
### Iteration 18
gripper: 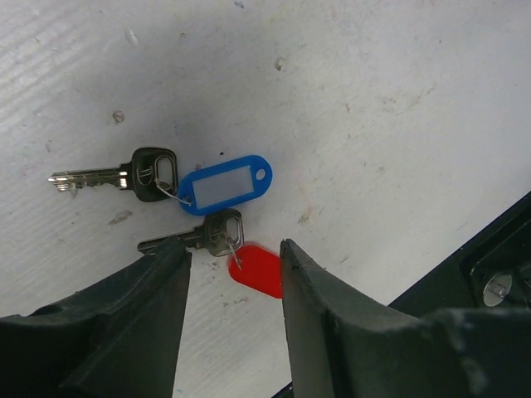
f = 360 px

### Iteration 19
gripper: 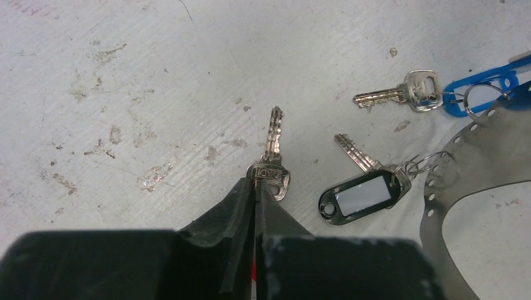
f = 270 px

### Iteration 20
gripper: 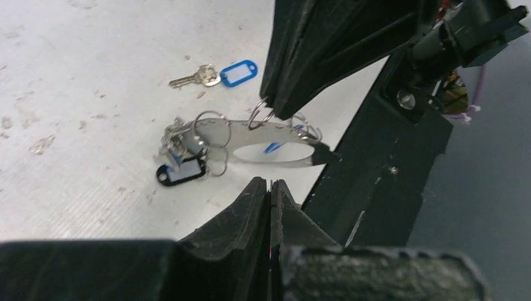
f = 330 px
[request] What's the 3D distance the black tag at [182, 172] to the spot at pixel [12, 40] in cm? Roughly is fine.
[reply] The straight-line distance between the black tag at [182, 172] and the spot at pixel [12, 40] is 19 cm.
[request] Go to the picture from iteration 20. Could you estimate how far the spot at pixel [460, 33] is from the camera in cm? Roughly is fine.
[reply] The spot at pixel [460, 33] has a depth from the camera of 38 cm.
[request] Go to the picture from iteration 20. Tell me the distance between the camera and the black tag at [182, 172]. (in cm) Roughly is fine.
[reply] The z-distance from the camera to the black tag at [182, 172] is 32 cm.
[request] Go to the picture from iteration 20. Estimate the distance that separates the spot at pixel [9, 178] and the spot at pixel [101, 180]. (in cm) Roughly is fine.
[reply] The distance from the spot at pixel [9, 178] to the spot at pixel [101, 180] is 7 cm.
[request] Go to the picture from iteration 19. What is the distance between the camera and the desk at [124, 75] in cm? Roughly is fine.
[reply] By my estimate, the desk at [124, 75] is 15 cm from the camera.
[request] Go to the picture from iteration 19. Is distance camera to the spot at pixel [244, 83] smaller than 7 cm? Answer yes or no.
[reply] no
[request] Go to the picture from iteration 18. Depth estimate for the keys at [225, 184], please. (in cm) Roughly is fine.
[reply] The estimated depth of the keys at [225, 184] from the camera is 17 cm.
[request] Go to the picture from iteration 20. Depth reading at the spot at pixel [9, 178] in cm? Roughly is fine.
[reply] The z-distance from the camera to the spot at pixel [9, 178] is 27 cm.
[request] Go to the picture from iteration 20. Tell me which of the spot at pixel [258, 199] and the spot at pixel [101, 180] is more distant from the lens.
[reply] Looking at the spot at pixel [258, 199] and the spot at pixel [101, 180], the one further back is the spot at pixel [101, 180].
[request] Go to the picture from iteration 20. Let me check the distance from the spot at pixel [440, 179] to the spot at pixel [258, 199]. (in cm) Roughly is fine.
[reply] As the crow flies, the spot at pixel [440, 179] to the spot at pixel [258, 199] is 40 cm.
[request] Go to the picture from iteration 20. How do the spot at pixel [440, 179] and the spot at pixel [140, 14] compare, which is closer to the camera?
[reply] Between the spot at pixel [440, 179] and the spot at pixel [140, 14], the one more in the foreground is the spot at pixel [140, 14].
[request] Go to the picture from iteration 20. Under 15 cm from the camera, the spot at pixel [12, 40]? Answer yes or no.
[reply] no
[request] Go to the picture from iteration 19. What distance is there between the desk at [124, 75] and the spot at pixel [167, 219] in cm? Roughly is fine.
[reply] The desk at [124, 75] and the spot at pixel [167, 219] are 9 cm apart.
